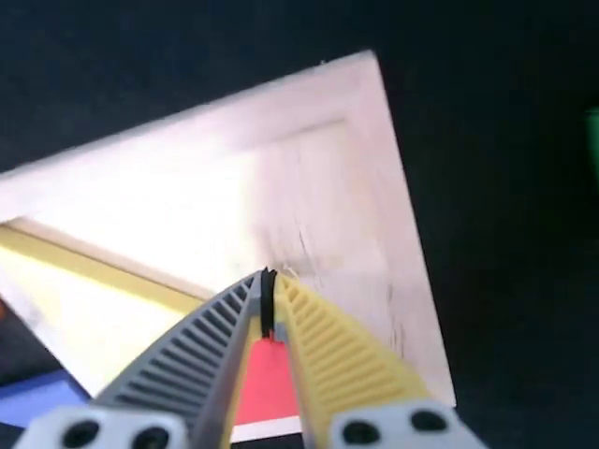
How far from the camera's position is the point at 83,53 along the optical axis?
9.2cm

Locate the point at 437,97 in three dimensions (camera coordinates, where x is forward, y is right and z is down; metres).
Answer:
(0.094, 0.033, -0.027)

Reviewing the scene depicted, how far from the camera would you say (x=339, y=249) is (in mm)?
111

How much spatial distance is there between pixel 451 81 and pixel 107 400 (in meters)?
0.095

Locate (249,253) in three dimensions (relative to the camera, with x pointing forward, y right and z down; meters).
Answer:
(0.114, -0.011, 0.009)

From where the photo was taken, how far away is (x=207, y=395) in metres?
0.083

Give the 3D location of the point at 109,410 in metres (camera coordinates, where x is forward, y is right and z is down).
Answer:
(0.075, -0.032, 0.034)

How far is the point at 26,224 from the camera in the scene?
0.116 m

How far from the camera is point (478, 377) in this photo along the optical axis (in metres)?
0.140

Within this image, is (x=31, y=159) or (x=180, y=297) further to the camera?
(x=180, y=297)

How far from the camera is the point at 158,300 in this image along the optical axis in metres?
0.124

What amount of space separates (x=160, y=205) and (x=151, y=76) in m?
0.032

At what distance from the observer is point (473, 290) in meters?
0.122

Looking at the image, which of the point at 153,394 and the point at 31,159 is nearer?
the point at 153,394

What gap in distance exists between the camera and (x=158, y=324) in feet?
0.422

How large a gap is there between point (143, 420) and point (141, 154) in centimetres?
5.8

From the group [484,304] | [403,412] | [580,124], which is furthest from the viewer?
[484,304]

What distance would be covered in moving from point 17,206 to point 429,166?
10.6 cm

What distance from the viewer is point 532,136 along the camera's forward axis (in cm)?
9.8

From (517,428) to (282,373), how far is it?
8.9cm

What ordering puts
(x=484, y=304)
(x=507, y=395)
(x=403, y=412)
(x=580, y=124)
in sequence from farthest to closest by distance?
1. (x=507, y=395)
2. (x=484, y=304)
3. (x=580, y=124)
4. (x=403, y=412)

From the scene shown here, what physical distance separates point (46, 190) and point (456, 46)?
0.102 meters

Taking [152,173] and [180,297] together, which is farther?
[180,297]
